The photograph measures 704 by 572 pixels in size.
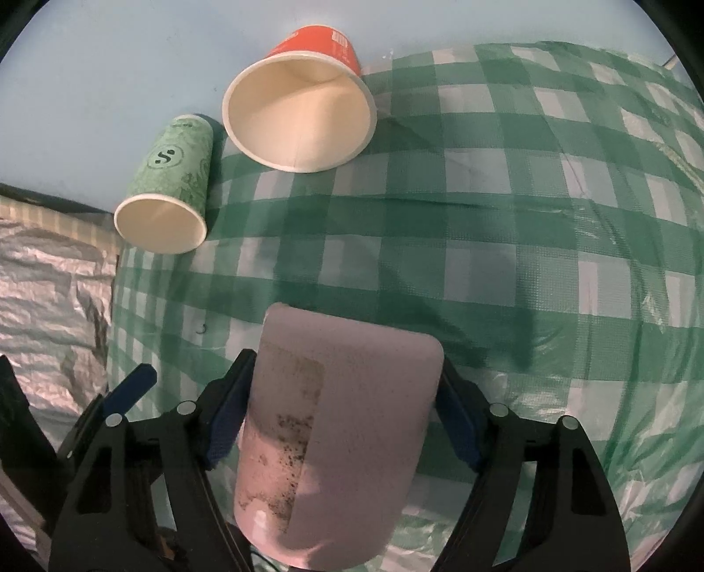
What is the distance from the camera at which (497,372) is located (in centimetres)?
10.3

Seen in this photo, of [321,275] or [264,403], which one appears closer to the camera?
[264,403]

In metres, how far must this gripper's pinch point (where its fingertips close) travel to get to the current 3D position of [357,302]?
0.03

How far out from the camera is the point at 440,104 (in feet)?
0.45

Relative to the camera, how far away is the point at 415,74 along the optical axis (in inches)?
5.89

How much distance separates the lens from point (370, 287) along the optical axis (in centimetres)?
13.9

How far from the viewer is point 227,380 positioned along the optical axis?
88mm

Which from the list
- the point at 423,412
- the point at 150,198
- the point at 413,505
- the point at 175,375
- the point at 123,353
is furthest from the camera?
the point at 123,353

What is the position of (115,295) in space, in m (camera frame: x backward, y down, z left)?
(-0.330, 0.016, 0.371)

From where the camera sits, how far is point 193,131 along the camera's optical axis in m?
0.20

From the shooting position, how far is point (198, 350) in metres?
0.19

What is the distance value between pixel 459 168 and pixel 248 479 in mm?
172

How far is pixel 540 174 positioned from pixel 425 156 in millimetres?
66

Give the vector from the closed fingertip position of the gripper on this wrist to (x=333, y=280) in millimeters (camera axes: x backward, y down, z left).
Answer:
(-20, -39, 5)

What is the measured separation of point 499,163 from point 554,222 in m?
0.04

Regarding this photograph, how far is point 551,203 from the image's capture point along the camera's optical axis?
101 mm

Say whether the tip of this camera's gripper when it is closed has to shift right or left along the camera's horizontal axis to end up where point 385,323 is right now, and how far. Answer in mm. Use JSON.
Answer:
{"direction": "right", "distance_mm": 21}

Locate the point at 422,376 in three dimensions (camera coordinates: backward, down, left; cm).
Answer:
(-8.0, 2.9, -2.6)

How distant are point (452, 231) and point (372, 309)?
5.6cm

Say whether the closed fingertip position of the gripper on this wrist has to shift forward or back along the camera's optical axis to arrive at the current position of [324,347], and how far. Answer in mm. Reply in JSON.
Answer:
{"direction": "back", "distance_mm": 45}

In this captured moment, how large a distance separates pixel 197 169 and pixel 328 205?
0.13 meters

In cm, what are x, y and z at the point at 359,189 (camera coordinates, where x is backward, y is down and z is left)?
(-15.3, -5.6, -1.0)

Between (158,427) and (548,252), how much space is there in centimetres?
17.3

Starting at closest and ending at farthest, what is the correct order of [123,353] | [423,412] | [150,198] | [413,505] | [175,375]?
1. [423,412]
2. [413,505]
3. [150,198]
4. [175,375]
5. [123,353]

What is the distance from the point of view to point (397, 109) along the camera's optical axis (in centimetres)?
15.0

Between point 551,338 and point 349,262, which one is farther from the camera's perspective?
point 349,262
